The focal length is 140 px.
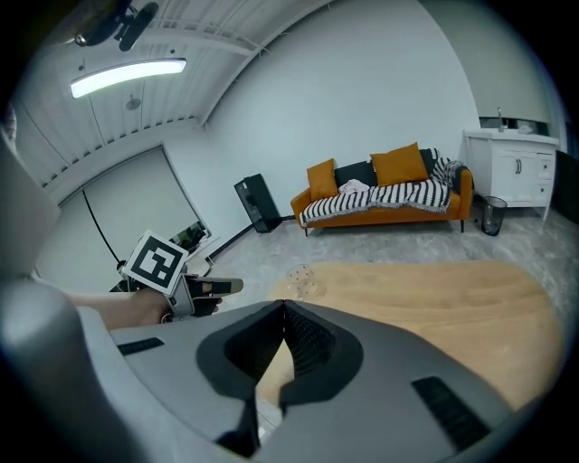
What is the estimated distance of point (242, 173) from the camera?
8.472ft

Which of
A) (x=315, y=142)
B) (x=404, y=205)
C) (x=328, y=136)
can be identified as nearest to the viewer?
(x=404, y=205)

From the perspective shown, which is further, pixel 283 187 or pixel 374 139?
pixel 283 187

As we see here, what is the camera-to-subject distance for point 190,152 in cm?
220.3

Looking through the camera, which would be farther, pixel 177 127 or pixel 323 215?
pixel 177 127

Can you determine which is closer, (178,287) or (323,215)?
(178,287)

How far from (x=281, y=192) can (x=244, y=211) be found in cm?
120.3

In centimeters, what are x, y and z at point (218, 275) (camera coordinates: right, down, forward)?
(-100.7, 61.1, 187.7)

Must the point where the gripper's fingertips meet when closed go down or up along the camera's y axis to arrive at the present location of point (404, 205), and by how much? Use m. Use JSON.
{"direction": "up", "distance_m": 0.280}

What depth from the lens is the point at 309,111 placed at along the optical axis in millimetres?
1364

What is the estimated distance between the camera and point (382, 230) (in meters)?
1.241

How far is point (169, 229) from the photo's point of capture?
2160 mm

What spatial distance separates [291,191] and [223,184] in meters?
1.592

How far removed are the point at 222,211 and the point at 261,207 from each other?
1.016m

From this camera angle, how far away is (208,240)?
2527 mm

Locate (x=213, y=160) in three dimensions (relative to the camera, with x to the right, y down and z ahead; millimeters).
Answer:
(-1562, -1605, 2555)

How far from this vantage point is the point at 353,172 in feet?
4.808

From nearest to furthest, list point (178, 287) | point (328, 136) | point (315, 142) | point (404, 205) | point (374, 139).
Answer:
point (178, 287) < point (404, 205) < point (374, 139) < point (328, 136) < point (315, 142)

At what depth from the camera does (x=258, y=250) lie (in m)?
2.065

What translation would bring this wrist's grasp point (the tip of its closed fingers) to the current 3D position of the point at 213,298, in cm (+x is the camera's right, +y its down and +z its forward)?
(-11.5, 5.6, 9.7)

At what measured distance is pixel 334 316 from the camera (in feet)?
0.260

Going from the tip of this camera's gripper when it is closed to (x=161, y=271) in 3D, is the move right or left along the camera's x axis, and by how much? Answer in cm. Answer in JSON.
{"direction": "left", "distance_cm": 14.8}

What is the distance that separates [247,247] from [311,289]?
2046mm

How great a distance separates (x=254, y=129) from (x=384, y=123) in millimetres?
1865

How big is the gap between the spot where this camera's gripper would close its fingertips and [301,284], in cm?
39.8

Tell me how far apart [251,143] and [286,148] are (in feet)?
2.384

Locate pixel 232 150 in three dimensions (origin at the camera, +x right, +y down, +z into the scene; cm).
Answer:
(-105.3, -166.5, 236.6)
